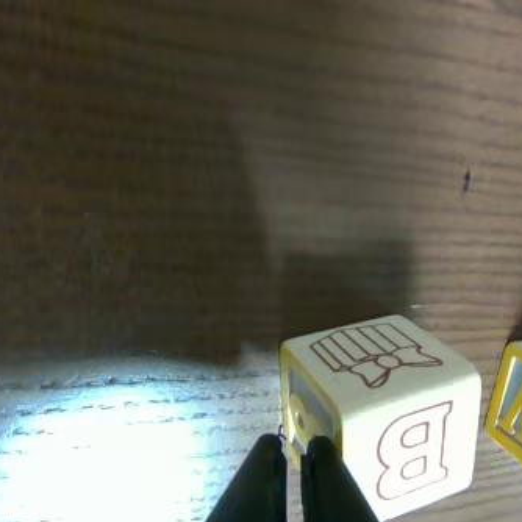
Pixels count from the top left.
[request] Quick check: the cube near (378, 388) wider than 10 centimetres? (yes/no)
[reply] no
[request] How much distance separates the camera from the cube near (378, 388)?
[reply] 3.7 inches
